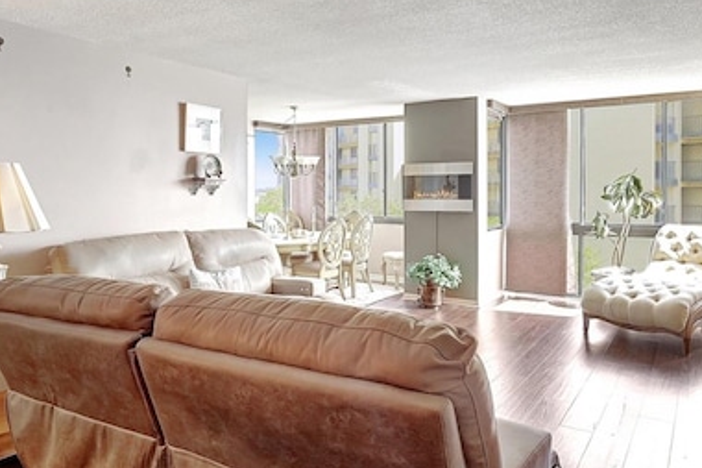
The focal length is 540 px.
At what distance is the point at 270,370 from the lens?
4.46ft

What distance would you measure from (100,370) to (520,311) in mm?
4975

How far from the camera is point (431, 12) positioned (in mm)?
3123

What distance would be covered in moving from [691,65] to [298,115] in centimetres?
496

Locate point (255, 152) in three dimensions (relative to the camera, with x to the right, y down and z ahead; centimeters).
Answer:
(-140, -123, 803)

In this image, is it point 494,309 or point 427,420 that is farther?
point 494,309

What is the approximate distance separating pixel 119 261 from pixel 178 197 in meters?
1.04

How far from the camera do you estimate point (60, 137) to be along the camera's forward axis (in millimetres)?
3712

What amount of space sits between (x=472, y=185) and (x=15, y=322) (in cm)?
499

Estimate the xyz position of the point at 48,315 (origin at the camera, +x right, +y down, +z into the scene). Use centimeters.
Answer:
(-104, 27, 193)

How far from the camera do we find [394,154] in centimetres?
802

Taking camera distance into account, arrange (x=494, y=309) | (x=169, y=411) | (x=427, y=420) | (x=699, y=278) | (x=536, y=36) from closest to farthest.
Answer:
1. (x=427, y=420)
2. (x=169, y=411)
3. (x=536, y=36)
4. (x=699, y=278)
5. (x=494, y=309)

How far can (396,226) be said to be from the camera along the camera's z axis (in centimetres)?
802

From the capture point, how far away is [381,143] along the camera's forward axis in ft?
26.8

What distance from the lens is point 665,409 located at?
3261 millimetres

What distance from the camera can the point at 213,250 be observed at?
4358 millimetres

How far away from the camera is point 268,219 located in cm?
666

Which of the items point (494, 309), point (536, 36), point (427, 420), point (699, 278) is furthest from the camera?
point (494, 309)

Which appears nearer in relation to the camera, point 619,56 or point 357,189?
point 619,56

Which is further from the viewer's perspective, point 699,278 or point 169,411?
point 699,278

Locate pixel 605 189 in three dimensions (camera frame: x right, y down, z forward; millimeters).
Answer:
(2973, -531, 6196)

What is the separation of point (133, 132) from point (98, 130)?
0.29 meters

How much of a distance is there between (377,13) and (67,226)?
2.54 metres
